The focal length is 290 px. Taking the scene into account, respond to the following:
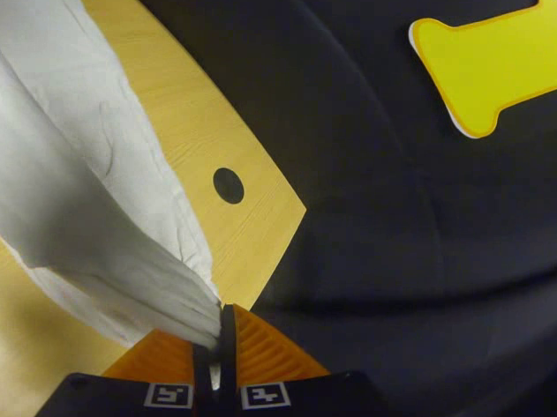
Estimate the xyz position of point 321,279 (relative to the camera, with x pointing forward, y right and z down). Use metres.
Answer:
(0.550, 0.092, 0.162)

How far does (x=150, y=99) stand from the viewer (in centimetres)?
31.8

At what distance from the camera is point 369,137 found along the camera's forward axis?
0.38 metres

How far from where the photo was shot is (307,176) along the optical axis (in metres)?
0.50

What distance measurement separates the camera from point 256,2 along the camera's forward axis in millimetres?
291

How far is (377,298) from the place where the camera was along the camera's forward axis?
0.48 m

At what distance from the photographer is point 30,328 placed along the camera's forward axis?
13.0 cm

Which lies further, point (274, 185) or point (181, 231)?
point (274, 185)

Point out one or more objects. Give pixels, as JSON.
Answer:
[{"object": "trousers", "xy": [36, 142]}]

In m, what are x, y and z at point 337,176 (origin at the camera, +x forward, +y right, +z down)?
(0.462, 0.100, -0.057)

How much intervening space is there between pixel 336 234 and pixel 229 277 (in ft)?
0.93

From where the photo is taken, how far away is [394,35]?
0.840 feet

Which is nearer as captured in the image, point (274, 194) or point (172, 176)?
point (172, 176)

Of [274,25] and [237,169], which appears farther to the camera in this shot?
[237,169]

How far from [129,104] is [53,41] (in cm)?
15.2

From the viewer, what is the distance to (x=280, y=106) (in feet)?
1.37

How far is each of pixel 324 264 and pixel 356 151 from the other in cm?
26.3

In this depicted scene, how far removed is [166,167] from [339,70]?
10.37 inches
